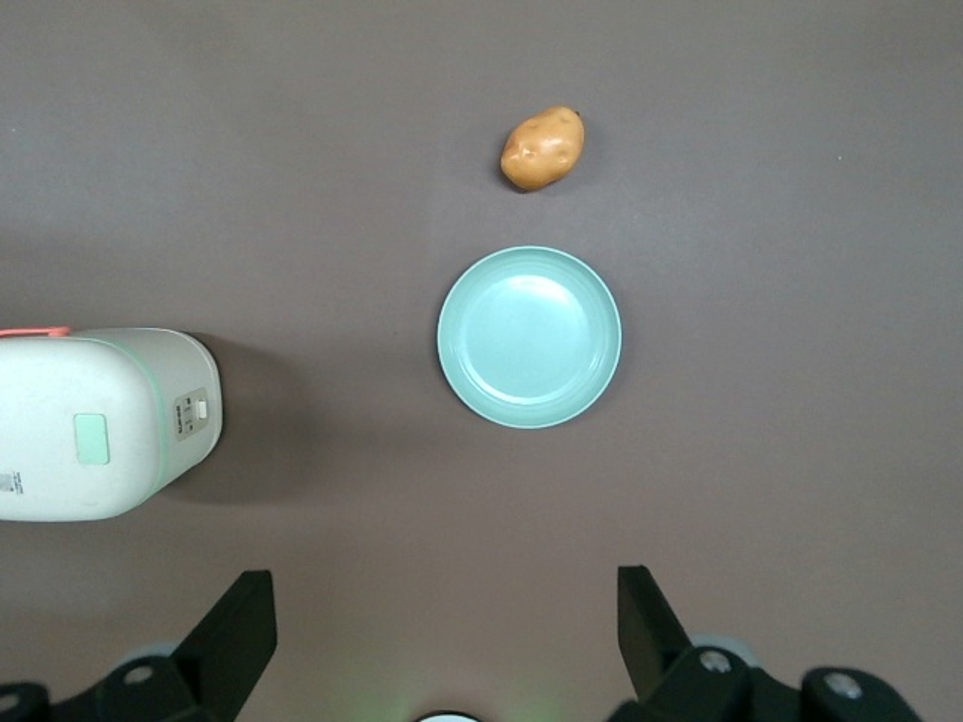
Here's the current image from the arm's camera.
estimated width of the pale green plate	19.7 cm
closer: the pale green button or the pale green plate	The pale green button
